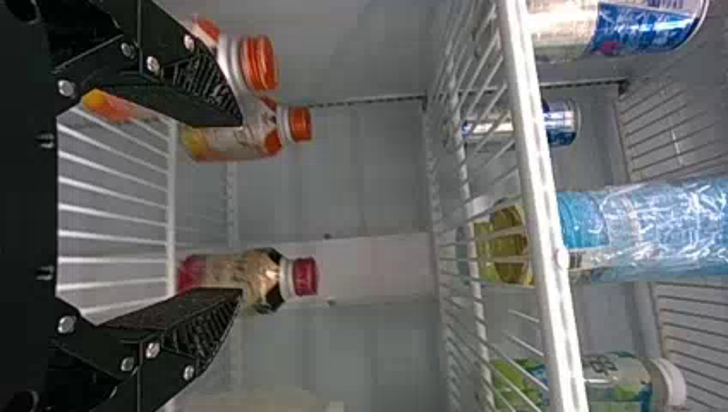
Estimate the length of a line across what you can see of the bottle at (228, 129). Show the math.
Physical size ≈ 13.3 cm
Edge pixels: (180, 134), (312, 122)
Size in pixels = √((312 - 180)² + (134 - 122)²) = 133 px
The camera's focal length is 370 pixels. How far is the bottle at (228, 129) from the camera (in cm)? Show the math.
Depth = focal length · physical size / size in pixels = 370 · 13.3 / 133 = 37.0 cm
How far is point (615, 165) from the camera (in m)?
0.530
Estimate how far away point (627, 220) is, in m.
0.223
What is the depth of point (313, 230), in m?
0.536
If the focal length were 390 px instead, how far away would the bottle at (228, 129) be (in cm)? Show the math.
Depth = focal length · physical size / size in pixels = 390 · 13.3 / 133 = 39.0 cm
